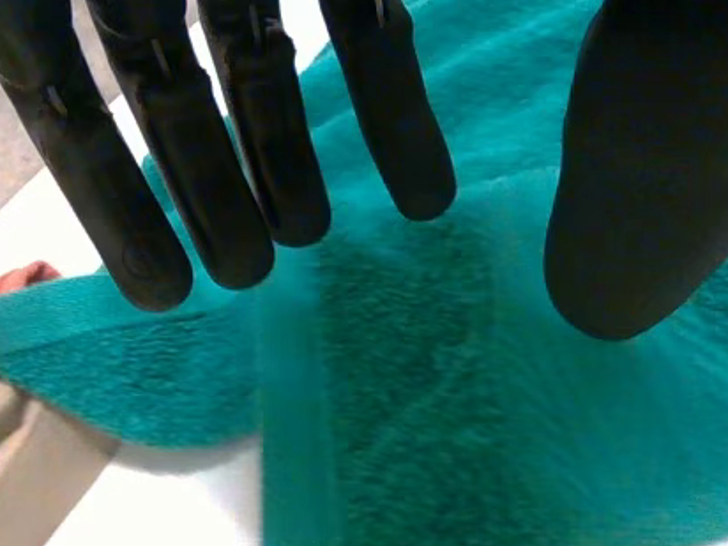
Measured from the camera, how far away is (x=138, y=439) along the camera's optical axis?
19.8 cm

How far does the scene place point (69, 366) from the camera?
20.5cm

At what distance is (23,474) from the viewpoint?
0.205 metres

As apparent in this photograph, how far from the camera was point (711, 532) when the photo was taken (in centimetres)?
11.7

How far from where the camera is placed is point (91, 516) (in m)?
0.212

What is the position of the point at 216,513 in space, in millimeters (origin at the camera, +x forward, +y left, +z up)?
(185, 40, -66)

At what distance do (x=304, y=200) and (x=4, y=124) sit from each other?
0.558m

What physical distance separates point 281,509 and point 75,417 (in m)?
0.093

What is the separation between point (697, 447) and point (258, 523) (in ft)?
0.344

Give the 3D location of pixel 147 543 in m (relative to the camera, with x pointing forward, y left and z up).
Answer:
(0.191, 0.061, -0.077)

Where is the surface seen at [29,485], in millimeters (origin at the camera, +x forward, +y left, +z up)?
(207, 103, -65)

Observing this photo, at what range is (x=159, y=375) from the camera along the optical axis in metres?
0.203

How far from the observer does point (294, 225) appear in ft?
0.469

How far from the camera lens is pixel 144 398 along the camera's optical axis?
201 millimetres

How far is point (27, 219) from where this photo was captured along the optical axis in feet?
1.712
